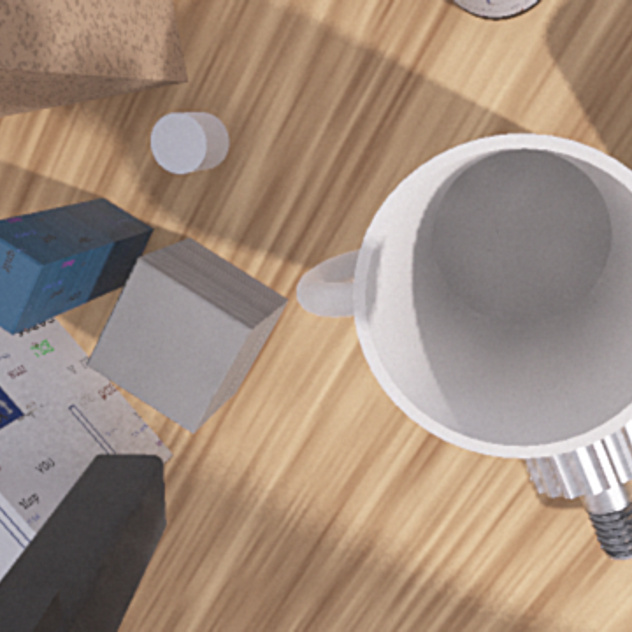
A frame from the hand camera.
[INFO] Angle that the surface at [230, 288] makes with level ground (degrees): 90
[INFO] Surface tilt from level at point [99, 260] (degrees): 90
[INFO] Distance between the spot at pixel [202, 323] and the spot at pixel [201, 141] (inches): 2.7
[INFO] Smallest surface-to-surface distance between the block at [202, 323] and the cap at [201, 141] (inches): 1.1
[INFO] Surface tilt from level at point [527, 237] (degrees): 0
